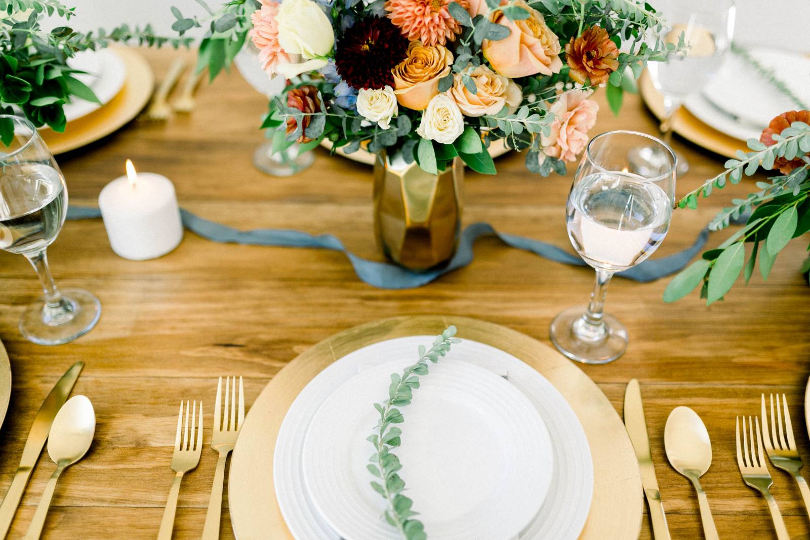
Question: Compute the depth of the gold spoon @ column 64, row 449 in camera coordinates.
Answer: That's 72.4 cm.

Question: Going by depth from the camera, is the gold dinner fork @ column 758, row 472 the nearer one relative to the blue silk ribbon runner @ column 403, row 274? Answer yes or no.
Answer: Yes

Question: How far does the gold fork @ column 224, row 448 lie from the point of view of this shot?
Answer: It's about 72.2 cm away.

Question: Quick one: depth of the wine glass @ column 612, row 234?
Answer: The depth is 74.4 cm.

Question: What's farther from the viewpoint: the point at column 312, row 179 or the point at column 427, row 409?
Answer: The point at column 312, row 179 lies farther out.

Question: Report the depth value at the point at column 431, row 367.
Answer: The camera is 74.0 cm from the point at column 431, row 367.

